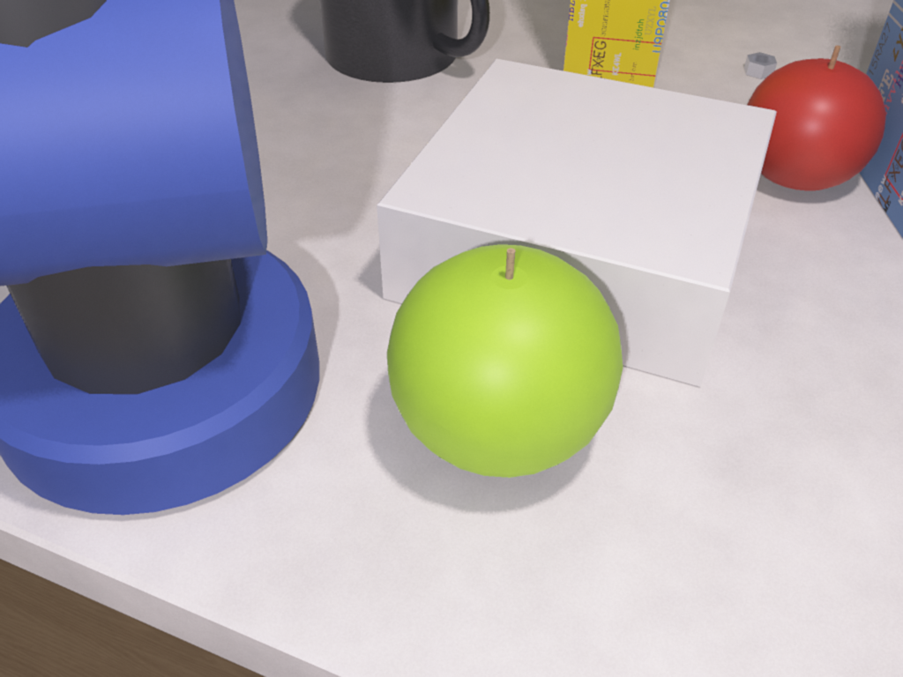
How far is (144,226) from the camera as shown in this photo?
21.8 centimetres

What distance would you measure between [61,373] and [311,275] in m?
0.123

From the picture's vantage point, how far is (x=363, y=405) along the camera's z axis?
313mm

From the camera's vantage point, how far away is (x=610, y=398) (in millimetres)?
261

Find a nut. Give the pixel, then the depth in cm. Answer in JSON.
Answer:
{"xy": [759, 65], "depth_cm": 49.5}

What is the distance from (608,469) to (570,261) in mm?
75

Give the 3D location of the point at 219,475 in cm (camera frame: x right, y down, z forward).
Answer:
(-7.6, 4.5, 27.4)

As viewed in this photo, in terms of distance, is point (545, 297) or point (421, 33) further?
point (421, 33)

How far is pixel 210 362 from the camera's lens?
28.0 centimetres

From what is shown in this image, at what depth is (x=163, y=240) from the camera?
22.4cm

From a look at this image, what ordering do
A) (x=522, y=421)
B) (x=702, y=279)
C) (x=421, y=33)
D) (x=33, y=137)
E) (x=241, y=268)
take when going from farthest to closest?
(x=421, y=33), (x=241, y=268), (x=702, y=279), (x=522, y=421), (x=33, y=137)

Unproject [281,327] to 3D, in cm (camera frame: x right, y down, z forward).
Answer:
(-5.9, -0.4, 29.2)

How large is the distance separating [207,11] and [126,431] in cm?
12.9

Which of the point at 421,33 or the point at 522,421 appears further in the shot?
the point at 421,33

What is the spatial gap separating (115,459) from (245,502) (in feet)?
0.152

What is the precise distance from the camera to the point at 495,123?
365mm

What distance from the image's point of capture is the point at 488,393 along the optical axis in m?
0.243

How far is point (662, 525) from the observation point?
10.84 inches
